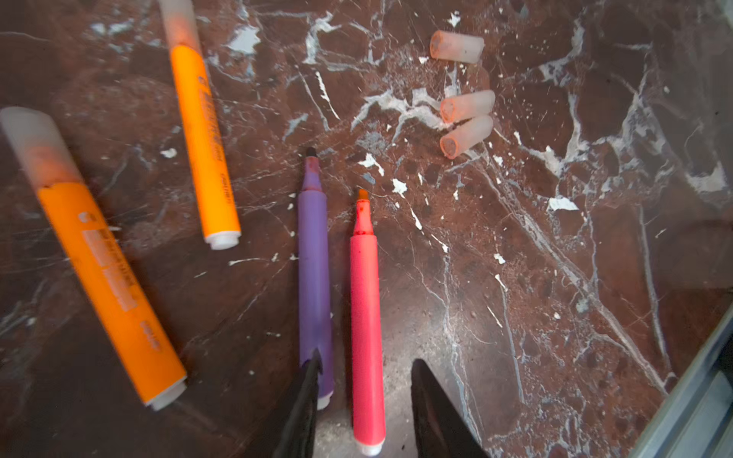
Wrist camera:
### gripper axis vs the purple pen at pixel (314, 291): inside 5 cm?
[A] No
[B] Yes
B

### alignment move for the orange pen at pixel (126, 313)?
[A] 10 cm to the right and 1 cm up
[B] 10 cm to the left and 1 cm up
B

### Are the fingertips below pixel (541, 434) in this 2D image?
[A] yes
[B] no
B

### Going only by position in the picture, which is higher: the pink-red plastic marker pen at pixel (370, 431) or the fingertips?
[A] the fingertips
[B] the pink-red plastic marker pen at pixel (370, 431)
A

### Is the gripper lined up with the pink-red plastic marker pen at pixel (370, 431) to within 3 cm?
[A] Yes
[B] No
B

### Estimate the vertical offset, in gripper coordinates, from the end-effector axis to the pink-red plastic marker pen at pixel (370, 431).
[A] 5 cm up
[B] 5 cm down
B

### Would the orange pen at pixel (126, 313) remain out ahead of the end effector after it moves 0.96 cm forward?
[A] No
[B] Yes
B

